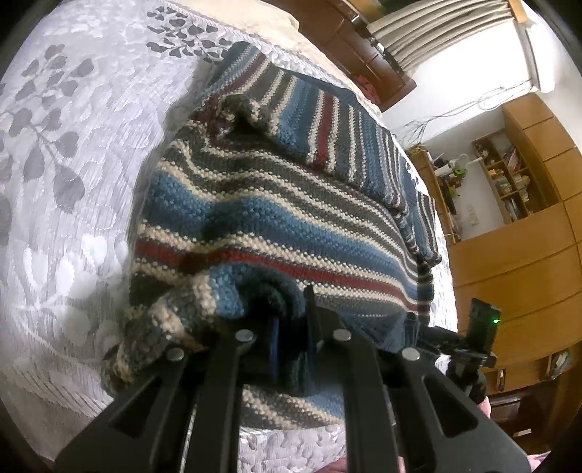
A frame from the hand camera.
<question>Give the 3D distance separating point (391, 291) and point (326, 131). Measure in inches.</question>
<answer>7.7 inches.</answer>
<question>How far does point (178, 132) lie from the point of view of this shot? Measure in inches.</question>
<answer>5.4 inches.</answer>
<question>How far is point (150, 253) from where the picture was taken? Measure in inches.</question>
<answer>4.3 inches.</answer>
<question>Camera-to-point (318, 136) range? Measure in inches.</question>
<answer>8.3 inches.</answer>
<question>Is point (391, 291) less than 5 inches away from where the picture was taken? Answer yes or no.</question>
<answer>No.</answer>
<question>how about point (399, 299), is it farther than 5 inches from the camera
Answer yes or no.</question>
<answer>Yes.</answer>
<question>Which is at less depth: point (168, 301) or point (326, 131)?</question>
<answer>Point (168, 301).</answer>
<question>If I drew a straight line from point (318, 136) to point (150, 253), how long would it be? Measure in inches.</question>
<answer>7.3 inches.</answer>
